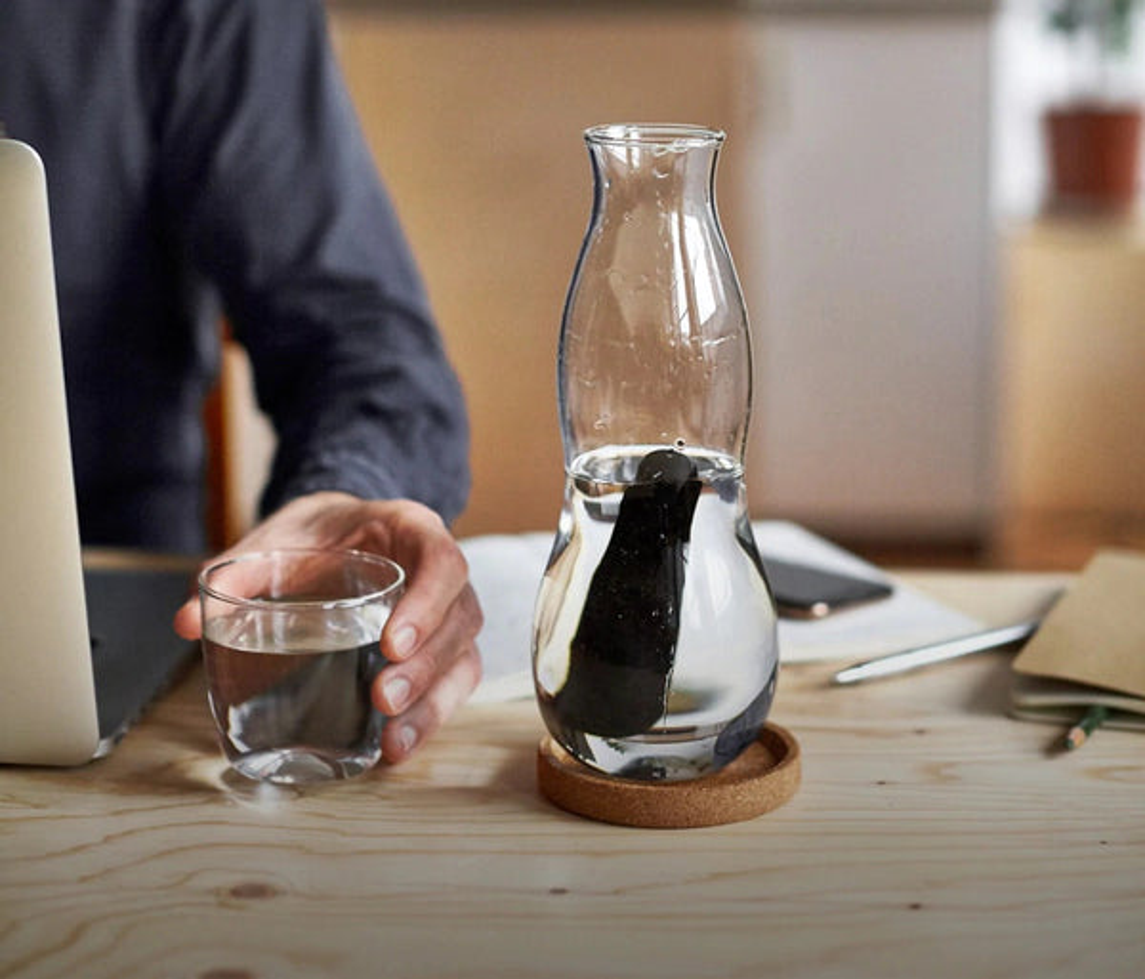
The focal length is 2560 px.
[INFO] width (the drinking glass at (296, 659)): 7.5 centimetres
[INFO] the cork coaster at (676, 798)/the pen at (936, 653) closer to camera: the cork coaster
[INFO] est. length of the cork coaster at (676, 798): 10.2 centimetres
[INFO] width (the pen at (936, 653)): 0.8 centimetres
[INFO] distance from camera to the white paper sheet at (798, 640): 120.6 centimetres
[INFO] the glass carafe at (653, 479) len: 25.9 centimetres
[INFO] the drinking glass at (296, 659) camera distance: 104.0 centimetres
